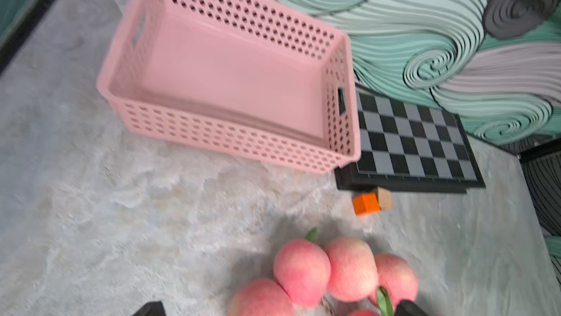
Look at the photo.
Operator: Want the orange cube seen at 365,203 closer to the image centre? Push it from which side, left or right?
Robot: Right.
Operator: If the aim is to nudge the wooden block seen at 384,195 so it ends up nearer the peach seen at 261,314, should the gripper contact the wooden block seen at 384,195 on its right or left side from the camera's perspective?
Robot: Right.
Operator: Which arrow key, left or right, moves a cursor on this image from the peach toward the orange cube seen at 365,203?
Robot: Right.
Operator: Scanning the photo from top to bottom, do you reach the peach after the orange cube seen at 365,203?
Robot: Yes.
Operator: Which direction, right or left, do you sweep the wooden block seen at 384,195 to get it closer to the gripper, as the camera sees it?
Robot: Left.
